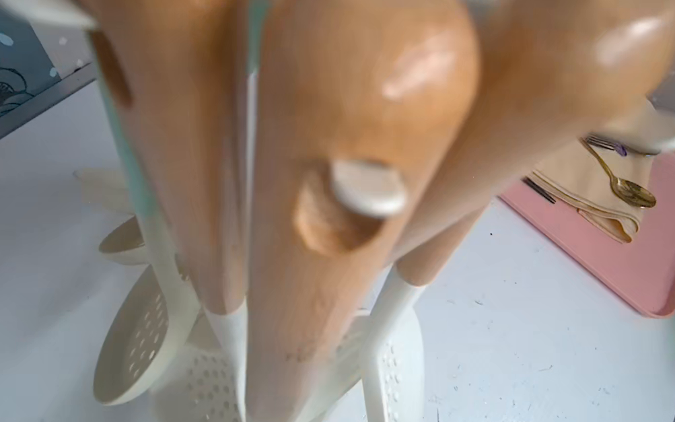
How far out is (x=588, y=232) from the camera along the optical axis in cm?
55.7

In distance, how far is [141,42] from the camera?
4.9 cm

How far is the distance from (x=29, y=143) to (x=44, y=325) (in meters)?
0.183

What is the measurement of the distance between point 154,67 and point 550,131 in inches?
1.81

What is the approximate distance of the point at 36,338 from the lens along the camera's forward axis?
1.281ft

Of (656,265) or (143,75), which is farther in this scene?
(656,265)

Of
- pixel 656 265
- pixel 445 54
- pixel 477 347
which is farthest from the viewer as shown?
pixel 656 265

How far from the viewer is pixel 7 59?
47.3 centimetres

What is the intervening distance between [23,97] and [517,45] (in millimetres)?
598

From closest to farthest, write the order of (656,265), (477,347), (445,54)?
(445,54), (477,347), (656,265)

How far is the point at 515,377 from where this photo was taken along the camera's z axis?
464 millimetres

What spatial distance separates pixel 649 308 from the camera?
0.529 metres

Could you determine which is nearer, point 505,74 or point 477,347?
point 505,74

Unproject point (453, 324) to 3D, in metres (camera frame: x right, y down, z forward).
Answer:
(0.121, 0.110, 0.476)

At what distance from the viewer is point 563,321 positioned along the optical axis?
50.3 cm

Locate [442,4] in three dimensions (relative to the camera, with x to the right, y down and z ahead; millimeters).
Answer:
(10, -18, 41)

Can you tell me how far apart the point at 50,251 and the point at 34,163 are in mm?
95

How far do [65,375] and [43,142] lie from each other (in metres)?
0.227

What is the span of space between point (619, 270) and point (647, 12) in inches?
23.24

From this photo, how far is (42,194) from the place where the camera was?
1.460 feet

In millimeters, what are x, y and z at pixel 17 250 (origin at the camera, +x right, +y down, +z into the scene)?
(-296, 34, 418)

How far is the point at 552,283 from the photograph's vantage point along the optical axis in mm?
523

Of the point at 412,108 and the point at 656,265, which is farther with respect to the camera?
the point at 656,265
